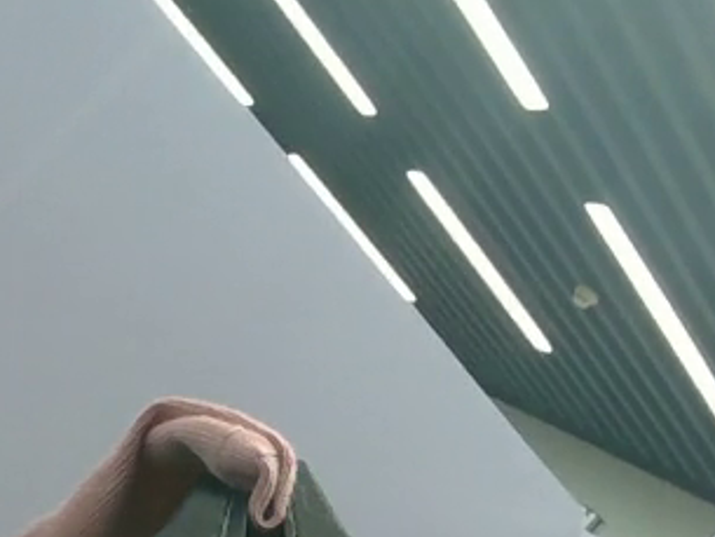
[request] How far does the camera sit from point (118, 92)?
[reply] 84.0 centimetres
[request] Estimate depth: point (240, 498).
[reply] 12.3 centimetres
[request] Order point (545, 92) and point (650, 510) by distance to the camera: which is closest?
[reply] point (545, 92)
